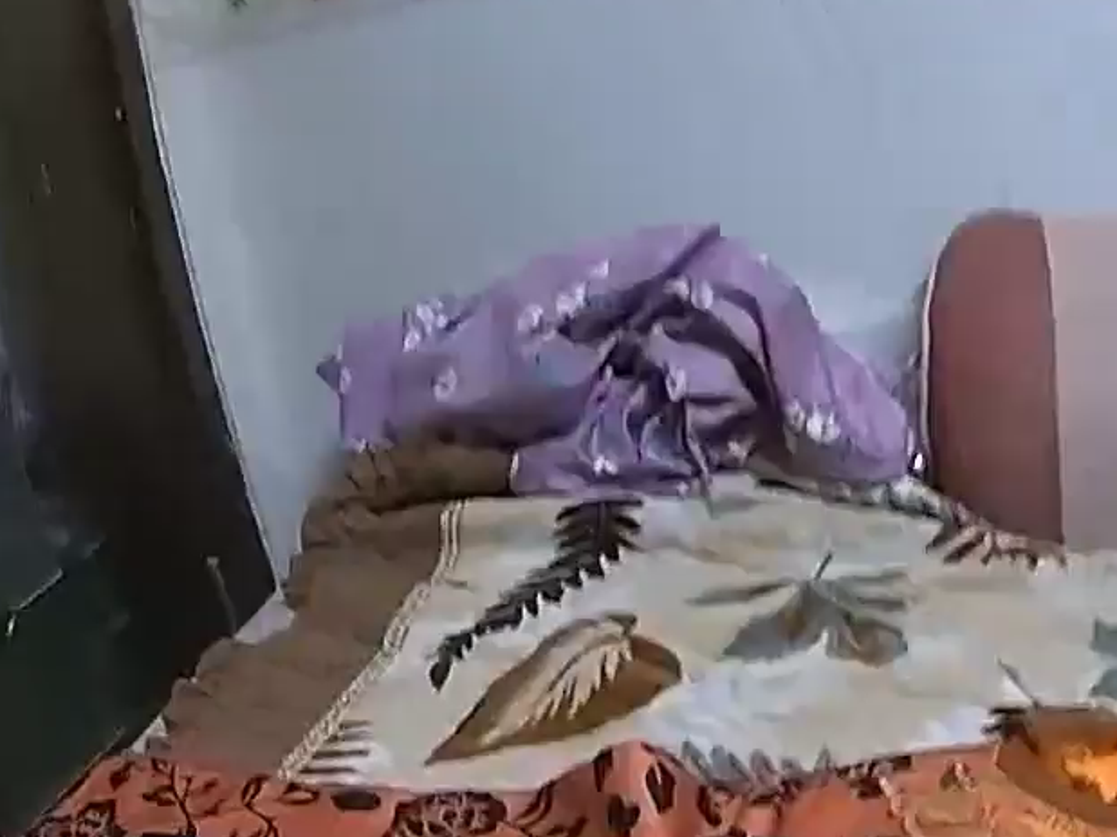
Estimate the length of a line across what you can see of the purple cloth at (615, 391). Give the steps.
Real size ~ 19.3 cm
Opposite edges: (610, 242), (619, 485)
Size in the image = sqrt((619 - 610)**2 + (485 - 242)**2) = 243 px
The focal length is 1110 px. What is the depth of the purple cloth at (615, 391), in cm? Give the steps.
Depth = focal length * real size / size in the image = 1110 * 19.3 / 243 = 88.2 cm
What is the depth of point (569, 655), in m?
0.720
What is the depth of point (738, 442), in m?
0.872
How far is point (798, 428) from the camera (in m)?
0.831
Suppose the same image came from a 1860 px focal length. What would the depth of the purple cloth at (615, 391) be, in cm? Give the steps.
Depth = focal length * real size / size in the image = 1860 * 19.3 / 243 = 147.7 cm
